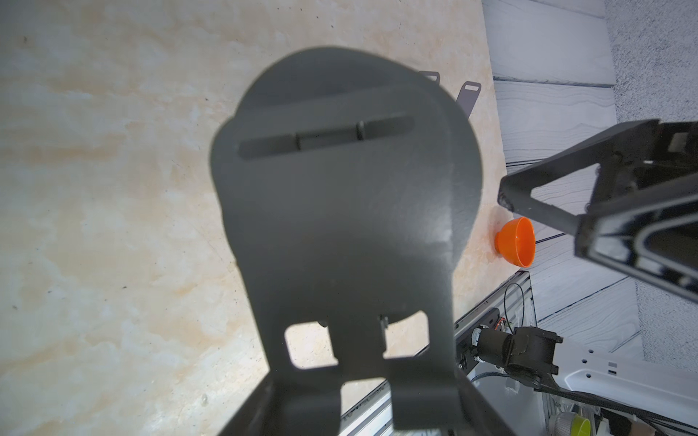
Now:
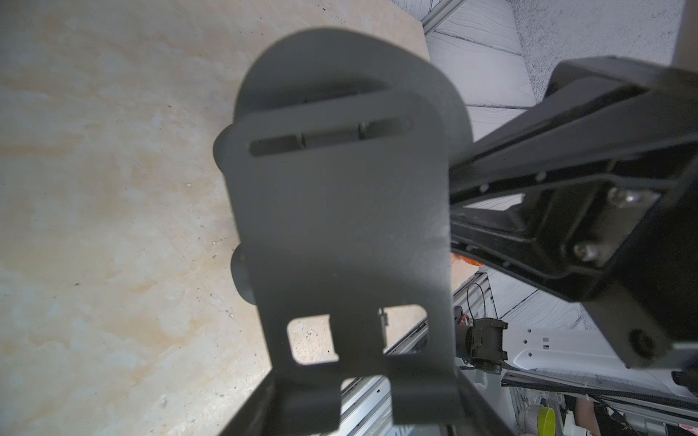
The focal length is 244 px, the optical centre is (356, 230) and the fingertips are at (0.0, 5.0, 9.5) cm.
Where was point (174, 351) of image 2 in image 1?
[213, 351]
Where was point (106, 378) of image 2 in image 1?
[153, 376]
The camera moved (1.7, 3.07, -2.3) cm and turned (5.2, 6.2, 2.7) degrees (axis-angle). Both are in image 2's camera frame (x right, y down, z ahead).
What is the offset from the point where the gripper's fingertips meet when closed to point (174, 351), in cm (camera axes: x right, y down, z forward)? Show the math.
Match in image 1: (213, 351)
Lens distortion: small
Corrected for the turn = (213, 351) rotated by (-5.2, -6.2, -2.7) degrees = (173, 399)
Disparity in y = 399 − 351 = 48 px
Pixels from centre = 399 − 230 = 169 px
Depth = (focal length × move down − pixels from centre × move ahead) / disparity = (244 × 3.07 − 169 × (-2.3)) / 48 = (749.08 − (-388.7)) / 48 = 1137.78 / 48 = 23.7 cm
Right of the camera ≈ -17.8 cm
Down from the camera ≈ 11.0 cm
Offset = (right, down, depth) − fingertips = (-17.8, 11.0, 23.7) − (0.0, 5.0, 9.5) = (-17.8, 6.0, 14.2) cm
Between the fingers? no
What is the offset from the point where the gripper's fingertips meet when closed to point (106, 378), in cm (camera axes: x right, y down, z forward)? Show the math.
Match in image 1: (153, 376)
Lens distortion: small
Corrected for the turn = (153, 376) rotated by (-5.2, -6.2, -2.7) degrees = (96, 439)
Disparity in y = 439 − 378 = 61 px
Pixels from centre = 439 − 230 = 209 px
Depth = (focal length × move down − pixels from centre × move ahead) / disparity = (244 × 3.07 − 209 × (-2.3)) / 61 = (749.08 − (-480.7)) / 61 = 1229.78 / 61 = 20.2 cm
Right of the camera ≈ -20.9 cm
Down from the camera ≈ 11.4 cm
Offset = (right, down, depth) − fingertips = (-20.9, 11.4, 20.2) − (0.0, 5.0, 9.5) = (-20.9, 6.4, 10.7) cm
Between the fingers? no
